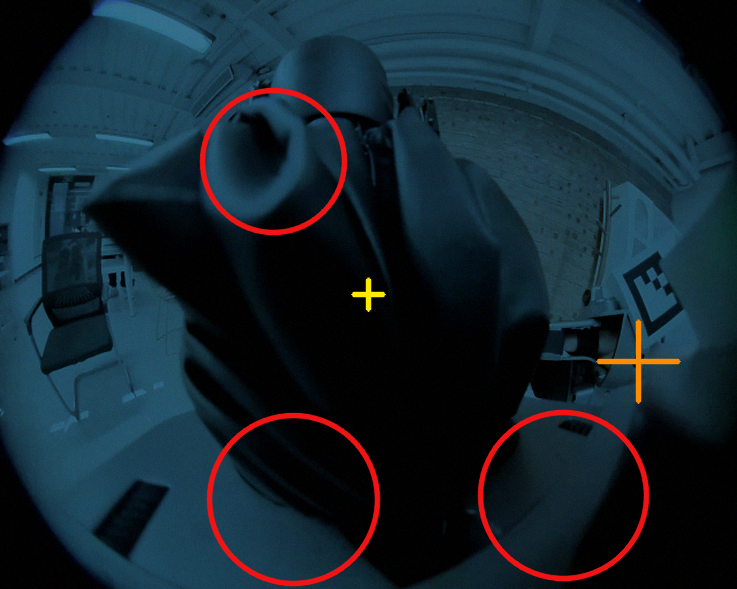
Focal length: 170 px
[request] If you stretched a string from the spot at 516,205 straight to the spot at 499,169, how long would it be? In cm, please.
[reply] 26.2 centimetres
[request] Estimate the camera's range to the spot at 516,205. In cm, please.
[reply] 84.4 centimetres
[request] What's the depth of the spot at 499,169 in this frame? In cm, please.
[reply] 83.3 centimetres
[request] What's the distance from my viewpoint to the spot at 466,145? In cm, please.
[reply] 86.7 centimetres
